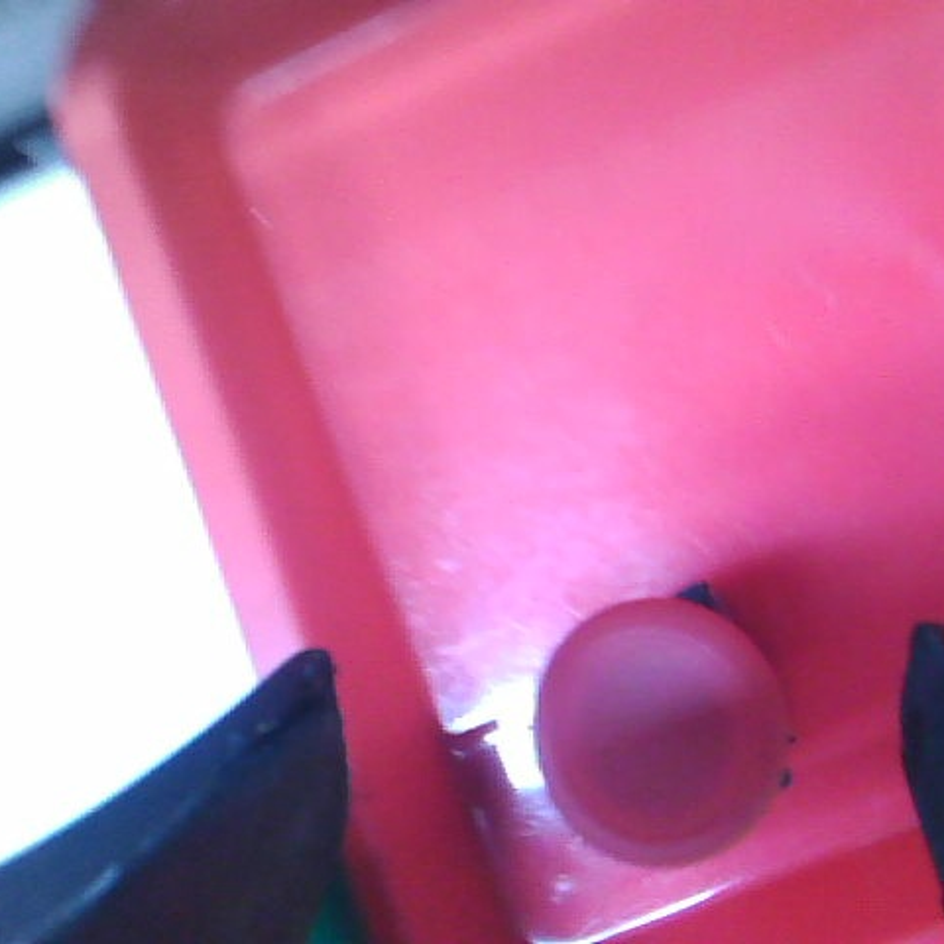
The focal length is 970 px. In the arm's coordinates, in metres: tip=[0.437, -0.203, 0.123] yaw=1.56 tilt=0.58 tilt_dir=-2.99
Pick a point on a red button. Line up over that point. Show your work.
Red button: at (661, 730)
Going straight down, the gripper lands at: (654, 705)
Offset right in the picture ≈ 0.001 m
Offset up in the picture ≈ -0.003 m
Picture right, in the arm's axes = (cos(yaw), sin(yaw)) = (cos(1.56), sin(1.56)) = (0.011, 1.000)
Picture up, in the arm's axes = (-sin(yaw), cos(yaw)) = (-1.000, 0.011)
Move = offset right * picture right + offset up * picture up = 0.001 * (0.011, 1.000) + (-0.003) * (-1.000, 0.011) = (0.003, 0.001) m
Target = tip + move = (0.437, -0.203) + (0.003, 0.001) = (0.440, -0.202) m
Distance to move = sqrt(0.003^2 + 0.001^2) = 0.003 m
Lined up to begin with (within 0.02 m)? 0.003 < 0.02, so yes
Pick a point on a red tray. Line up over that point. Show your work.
Red tray: at (817, 295)
Going straight down, the gripper lands at: (654, 705)
Offset right in the picture ≈ 0.033 m
Offset up in the picture ≈ 0.087 m
Picture right, in the arm's axes = (cos(yaw), sin(yaw)) = (cos(1.56), sin(1.56)) = (0.011, 1.000)
Picture up, in the arm's axes = (-sin(yaw), cos(yaw)) = (-1.000, 0.011)
Move = offset right * picture right + offset up * picture up = 0.033 * (0.011, 1.000) + 0.087 * (-1.000, 0.011) = (-0.087, 0.034) m
Target = tip + move = (0.437, -0.203) + (-0.087, 0.034) = (0.350, -0.169) m
Distance to move = sqrt((-0.087)^2 + 0.034^2) = 0.093 m
Lined up to begin with (within 0.02 m)? 0.093 >= 0.02, so no
